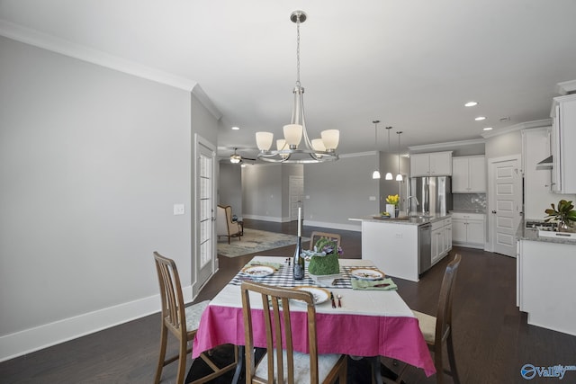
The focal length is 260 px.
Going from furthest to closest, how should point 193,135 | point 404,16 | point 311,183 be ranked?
point 311,183
point 193,135
point 404,16

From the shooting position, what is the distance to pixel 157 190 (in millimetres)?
2902

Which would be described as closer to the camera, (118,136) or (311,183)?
(118,136)

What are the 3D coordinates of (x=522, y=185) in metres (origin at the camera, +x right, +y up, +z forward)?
(4.39, 0.12, 4.95)

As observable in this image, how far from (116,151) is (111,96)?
54 cm

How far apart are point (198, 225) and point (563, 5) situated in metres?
3.88

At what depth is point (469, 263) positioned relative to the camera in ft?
15.9

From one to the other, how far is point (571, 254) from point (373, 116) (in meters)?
3.04

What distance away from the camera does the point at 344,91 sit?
3385mm

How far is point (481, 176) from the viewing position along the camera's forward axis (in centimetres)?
604

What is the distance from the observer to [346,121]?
486 cm

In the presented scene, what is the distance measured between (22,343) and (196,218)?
180 centimetres

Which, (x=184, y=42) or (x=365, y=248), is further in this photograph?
(x=365, y=248)

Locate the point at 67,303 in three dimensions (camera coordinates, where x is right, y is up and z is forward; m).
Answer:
(-1.98, -1.00, 2.37)

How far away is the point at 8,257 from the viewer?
2107mm

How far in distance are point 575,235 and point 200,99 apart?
14.3 feet

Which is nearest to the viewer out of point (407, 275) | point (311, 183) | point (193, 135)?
point (193, 135)

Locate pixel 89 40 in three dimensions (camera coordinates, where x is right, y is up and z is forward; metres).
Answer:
(-1.69, 1.30, 2.26)

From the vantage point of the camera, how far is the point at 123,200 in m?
2.67

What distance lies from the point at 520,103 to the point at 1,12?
5.83 m

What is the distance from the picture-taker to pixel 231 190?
11.1m

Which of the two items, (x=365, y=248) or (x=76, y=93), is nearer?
(x=76, y=93)

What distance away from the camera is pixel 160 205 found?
292 cm
